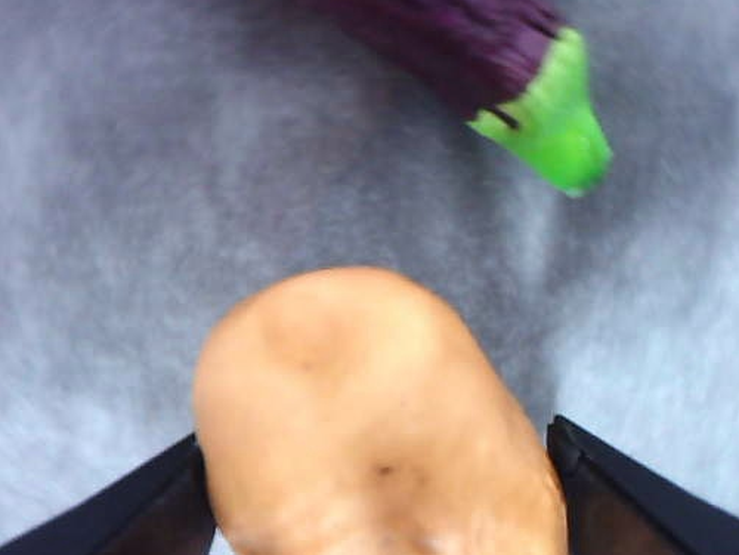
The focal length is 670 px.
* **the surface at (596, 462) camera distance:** 11.6 centimetres
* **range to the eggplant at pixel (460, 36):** 11.6 centimetres
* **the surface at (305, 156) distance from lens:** 14.6 centimetres
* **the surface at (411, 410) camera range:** 10.7 centimetres
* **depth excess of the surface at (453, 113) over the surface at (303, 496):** 4.2 centimetres
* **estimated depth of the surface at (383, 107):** 14.4 centimetres
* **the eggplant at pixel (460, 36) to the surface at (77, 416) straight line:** 11.8 centimetres
